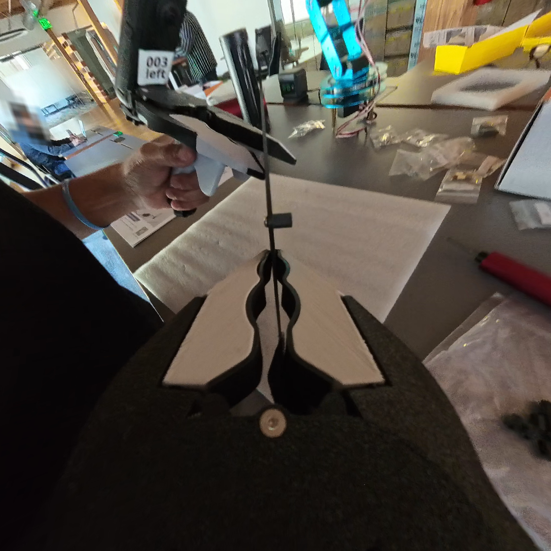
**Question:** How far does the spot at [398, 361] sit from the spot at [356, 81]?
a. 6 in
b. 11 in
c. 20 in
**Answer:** c

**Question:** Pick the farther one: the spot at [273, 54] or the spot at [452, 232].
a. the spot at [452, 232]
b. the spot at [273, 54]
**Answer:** b

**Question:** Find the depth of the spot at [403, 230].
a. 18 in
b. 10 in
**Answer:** b

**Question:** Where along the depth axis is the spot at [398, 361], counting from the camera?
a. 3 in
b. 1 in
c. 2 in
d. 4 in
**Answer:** a

